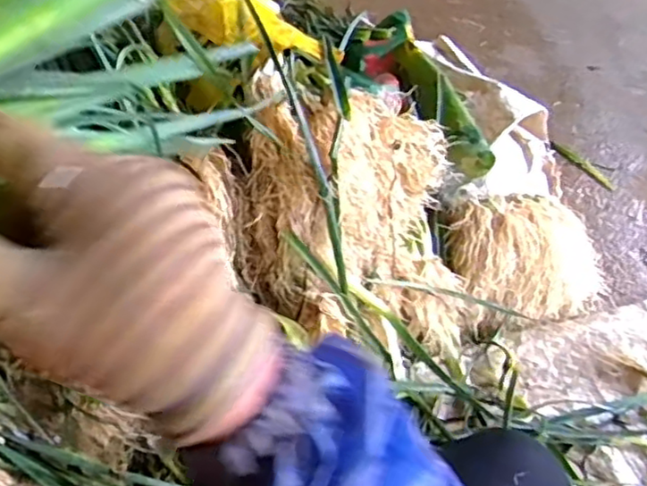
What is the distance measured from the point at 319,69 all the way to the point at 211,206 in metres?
0.235

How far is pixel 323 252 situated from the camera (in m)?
0.770

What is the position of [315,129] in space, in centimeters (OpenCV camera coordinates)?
(-1.0, -12.7, 73.8)

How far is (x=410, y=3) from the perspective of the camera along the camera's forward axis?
1597 mm

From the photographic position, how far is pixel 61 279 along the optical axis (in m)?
0.213

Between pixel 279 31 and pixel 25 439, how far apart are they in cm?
58.7

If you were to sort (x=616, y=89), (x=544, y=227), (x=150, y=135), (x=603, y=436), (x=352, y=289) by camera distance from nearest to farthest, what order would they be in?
(x=150, y=135) < (x=352, y=289) < (x=603, y=436) < (x=544, y=227) < (x=616, y=89)

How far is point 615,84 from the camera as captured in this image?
1.435m

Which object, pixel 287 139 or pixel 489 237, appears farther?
pixel 489 237

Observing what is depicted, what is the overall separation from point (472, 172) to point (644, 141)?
0.518 m

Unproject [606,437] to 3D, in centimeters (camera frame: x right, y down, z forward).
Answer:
(38.6, 26.6, 90.1)

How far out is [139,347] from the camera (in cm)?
22.2

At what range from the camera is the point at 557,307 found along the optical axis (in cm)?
102.6

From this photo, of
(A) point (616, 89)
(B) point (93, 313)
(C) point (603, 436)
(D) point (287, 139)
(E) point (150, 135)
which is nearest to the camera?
(B) point (93, 313)

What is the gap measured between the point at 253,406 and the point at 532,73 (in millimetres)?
1373

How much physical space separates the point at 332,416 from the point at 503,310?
0.794 metres

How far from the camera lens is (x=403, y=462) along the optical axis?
28.0cm

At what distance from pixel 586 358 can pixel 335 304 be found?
444mm

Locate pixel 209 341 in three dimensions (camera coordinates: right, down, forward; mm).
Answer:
(-41, 35, 237)

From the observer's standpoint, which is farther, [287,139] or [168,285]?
[287,139]

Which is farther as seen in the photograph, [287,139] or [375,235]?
[375,235]

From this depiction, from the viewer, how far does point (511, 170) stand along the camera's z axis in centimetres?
105.2

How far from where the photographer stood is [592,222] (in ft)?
3.850
